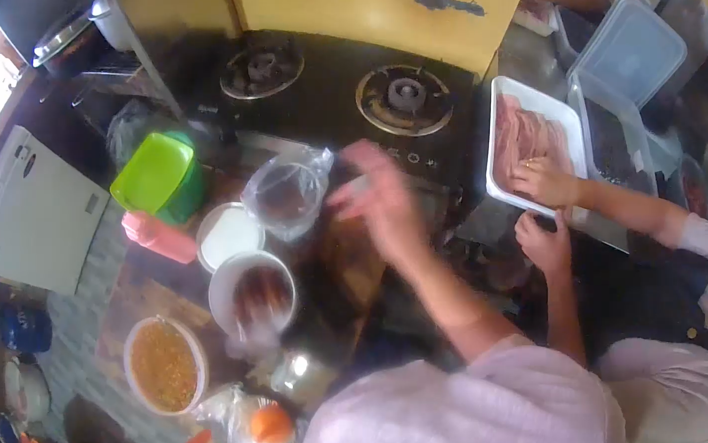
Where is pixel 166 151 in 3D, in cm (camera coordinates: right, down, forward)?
(-40.9, -15.4, 56.5)

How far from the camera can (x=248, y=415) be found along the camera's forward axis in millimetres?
514

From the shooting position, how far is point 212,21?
822mm

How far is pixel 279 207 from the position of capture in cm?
55.8

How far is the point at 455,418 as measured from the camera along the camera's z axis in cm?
18.6

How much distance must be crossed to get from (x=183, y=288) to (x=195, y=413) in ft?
1.086

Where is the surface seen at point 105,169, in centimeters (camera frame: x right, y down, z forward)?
(-141.1, -30.4, 129.9)

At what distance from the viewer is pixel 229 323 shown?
1.725 feet

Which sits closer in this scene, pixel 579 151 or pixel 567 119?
pixel 579 151

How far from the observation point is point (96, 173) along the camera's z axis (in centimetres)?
128.8

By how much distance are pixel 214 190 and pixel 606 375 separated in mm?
882

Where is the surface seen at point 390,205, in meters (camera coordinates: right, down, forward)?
(0.038, -0.017, 0.316)

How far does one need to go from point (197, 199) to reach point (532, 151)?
776 mm

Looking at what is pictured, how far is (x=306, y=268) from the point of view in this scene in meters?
0.645

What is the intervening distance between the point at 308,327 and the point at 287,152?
358 millimetres

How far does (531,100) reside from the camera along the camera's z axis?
1.912ft

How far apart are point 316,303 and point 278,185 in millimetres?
254

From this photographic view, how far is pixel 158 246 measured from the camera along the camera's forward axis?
20.52 inches

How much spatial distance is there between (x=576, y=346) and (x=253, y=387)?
23.97 inches
